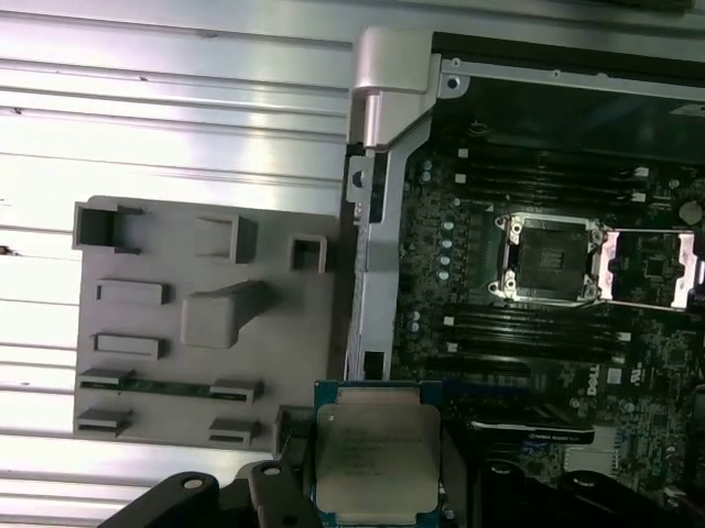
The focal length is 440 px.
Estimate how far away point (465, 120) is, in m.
0.314
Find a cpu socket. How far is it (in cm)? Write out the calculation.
Position in the image: (546, 253)
Edges: (500, 254), (594, 264)
Apparent span = √((594 - 500)² + (264 - 254)²) = 95 px
True span ≈ 8.2 cm
Distance = focal length × true span / apparent span = 440 × 8.2 / 95 = 38.0 cm
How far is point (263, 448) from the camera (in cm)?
37.8
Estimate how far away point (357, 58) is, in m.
0.217
